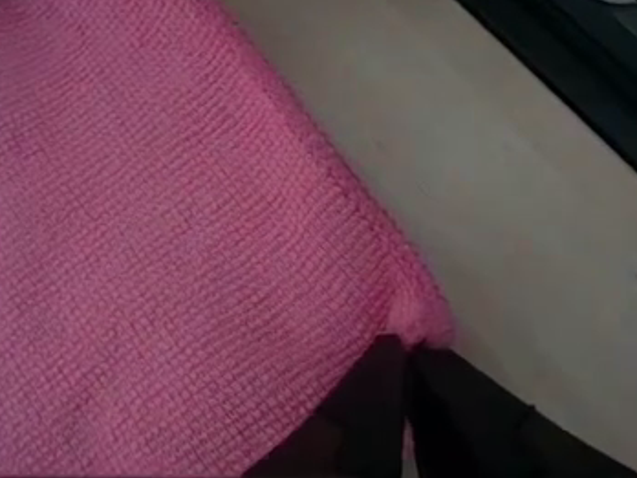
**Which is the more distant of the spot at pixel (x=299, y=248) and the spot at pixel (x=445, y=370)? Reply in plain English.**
The spot at pixel (x=299, y=248) is farther.

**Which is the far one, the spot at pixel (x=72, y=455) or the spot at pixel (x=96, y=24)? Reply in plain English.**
Farther: the spot at pixel (x=96, y=24)

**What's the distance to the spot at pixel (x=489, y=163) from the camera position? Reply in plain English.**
I'd say 11.3 cm.

